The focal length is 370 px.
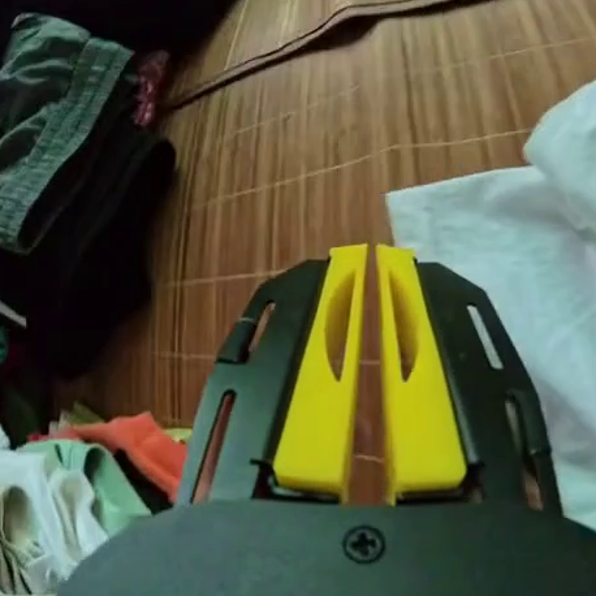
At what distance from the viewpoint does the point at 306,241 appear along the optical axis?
0.277m

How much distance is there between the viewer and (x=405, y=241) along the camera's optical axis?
0.229 metres

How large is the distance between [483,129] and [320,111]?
0.141 meters

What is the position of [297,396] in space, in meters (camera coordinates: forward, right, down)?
(0.078, -0.001, 0.021)

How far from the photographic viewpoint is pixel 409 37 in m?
0.245

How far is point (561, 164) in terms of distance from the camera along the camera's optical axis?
0.501ft

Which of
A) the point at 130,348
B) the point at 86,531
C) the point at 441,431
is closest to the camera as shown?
the point at 441,431

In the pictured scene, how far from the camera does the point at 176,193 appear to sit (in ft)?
1.247

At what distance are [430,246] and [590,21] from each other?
221mm

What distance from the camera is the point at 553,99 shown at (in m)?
0.179

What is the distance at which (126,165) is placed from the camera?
34.3cm

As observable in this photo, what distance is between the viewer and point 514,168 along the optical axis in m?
0.194

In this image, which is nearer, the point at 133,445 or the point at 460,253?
the point at 460,253

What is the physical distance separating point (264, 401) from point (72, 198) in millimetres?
366

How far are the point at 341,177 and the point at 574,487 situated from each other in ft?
0.862

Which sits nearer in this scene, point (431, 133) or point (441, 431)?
point (441, 431)

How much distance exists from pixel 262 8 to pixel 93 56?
208mm

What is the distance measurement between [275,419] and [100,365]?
438 mm

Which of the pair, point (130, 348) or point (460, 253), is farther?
point (130, 348)

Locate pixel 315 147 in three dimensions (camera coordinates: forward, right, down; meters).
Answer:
(0.283, 0.012, -0.122)

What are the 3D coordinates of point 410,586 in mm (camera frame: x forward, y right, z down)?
(43, 14, 43)

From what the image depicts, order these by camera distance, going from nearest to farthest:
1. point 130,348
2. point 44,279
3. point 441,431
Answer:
point 441,431, point 44,279, point 130,348

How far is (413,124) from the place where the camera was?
23.6 cm
